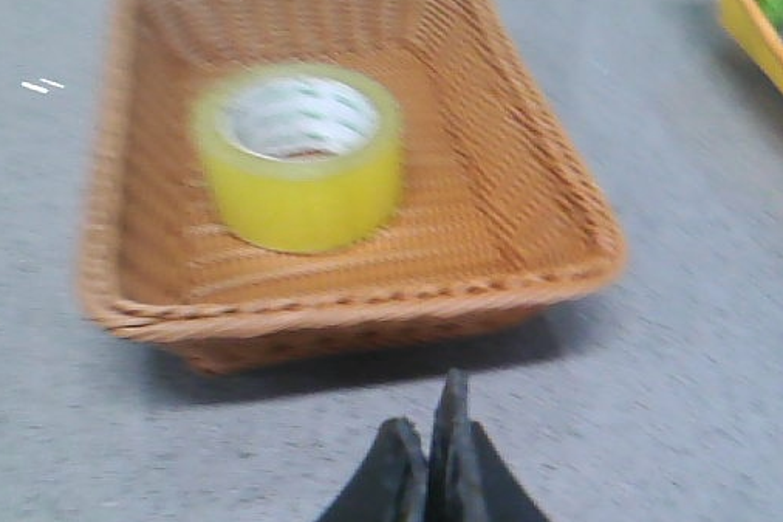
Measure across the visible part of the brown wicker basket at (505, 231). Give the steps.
Physical size: about 24.2 cm
Edges: (95, 168), (584, 168)
Apparent size = 584 - 95 = 489 px
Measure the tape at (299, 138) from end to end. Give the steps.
Physical size: about 10.3 cm
Edges: (201, 157), (401, 157)
Apparent size = 401 - 201 = 200 px
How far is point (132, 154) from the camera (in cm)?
39.7
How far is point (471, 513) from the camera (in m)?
0.09
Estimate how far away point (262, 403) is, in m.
0.36
